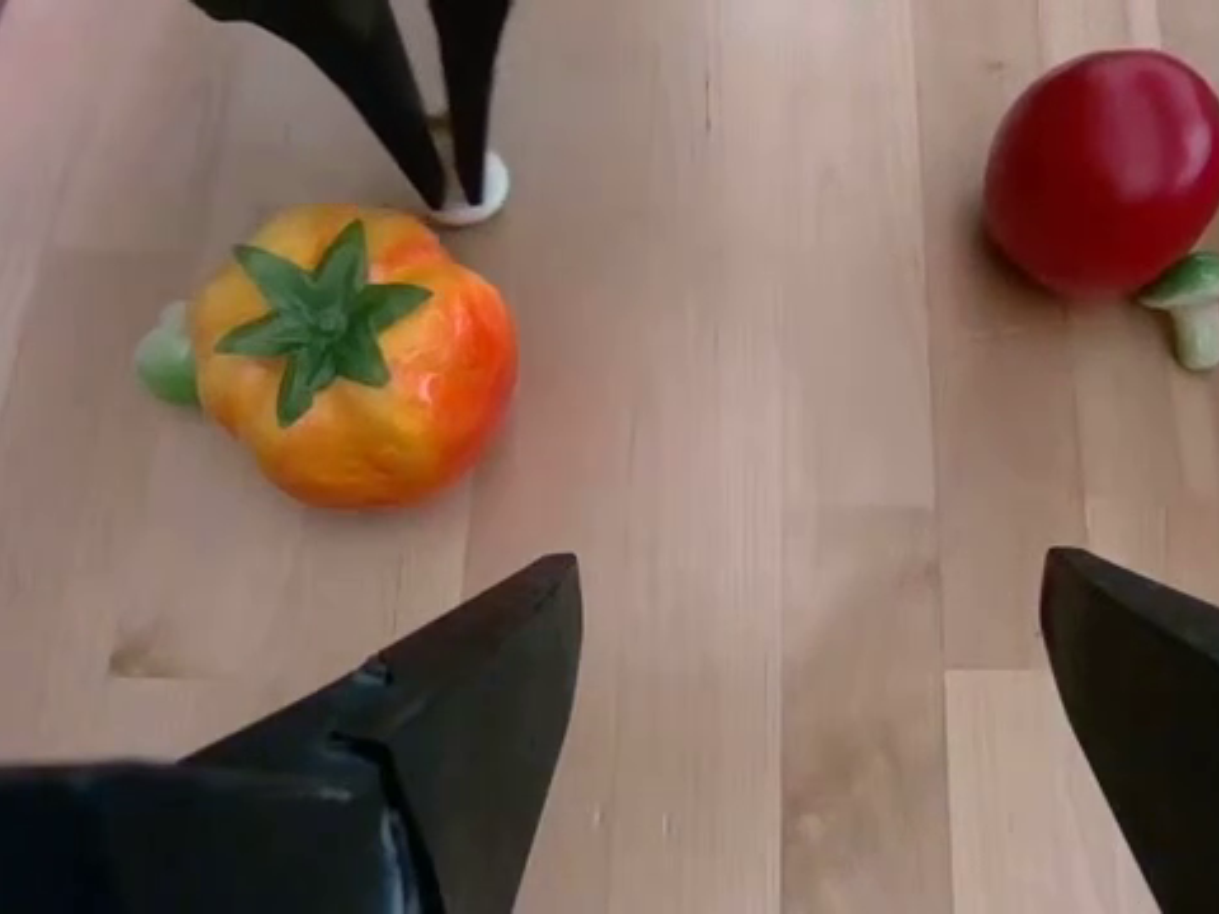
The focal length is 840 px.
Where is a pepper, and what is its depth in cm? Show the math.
Position in the image: (336, 346)
Edge pixels: (234, 258), (464, 469)
Apparent span = sqrt((464 - 234)^2 + (469 - 258)^2) = 312 px
Real span ≈ 7.2 cm
Distance from the camera = focal length * real span / apparent span = 840 * 7.2 / 312 = 19.4 cm
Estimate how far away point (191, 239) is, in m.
0.264
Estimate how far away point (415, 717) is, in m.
0.067
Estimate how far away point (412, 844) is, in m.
0.066
